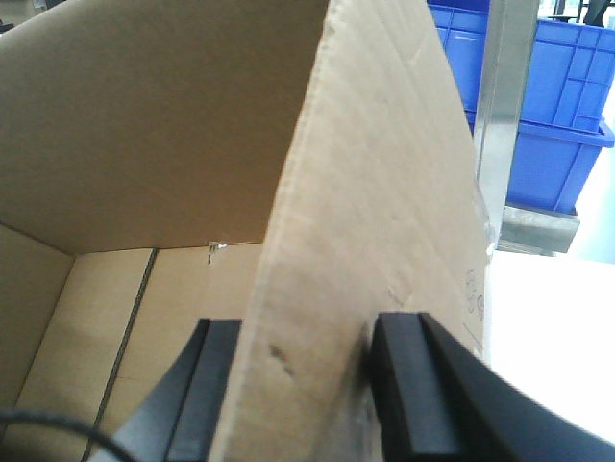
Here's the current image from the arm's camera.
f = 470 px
1. how far is the surface at (513, 20) from the box near (144, 125) in real life
50.0 cm.
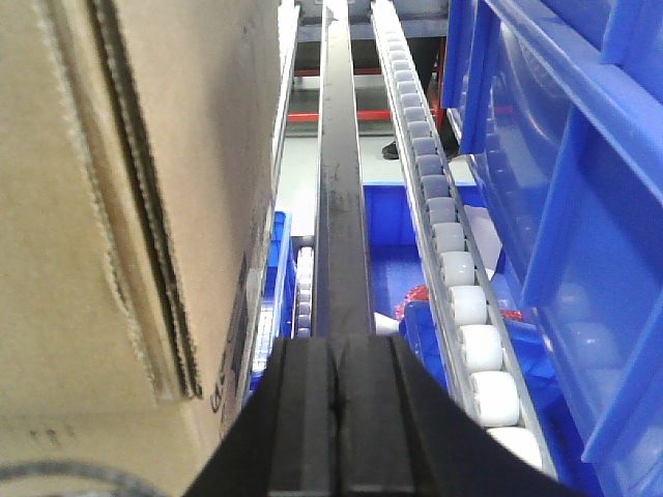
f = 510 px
2. how far is the blue bins near (580, 206) from the surface at (391, 230) in real life
95.9 cm.
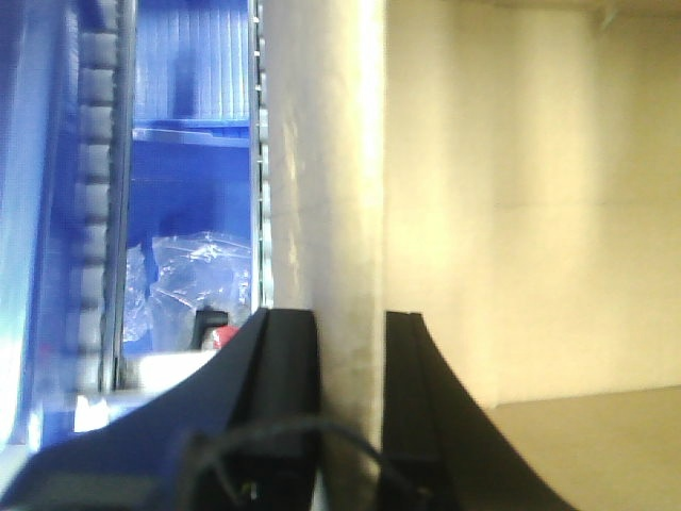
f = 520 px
3. how far is the surface at (568, 318) from the surface at (102, 218) in real life
36.7 cm.
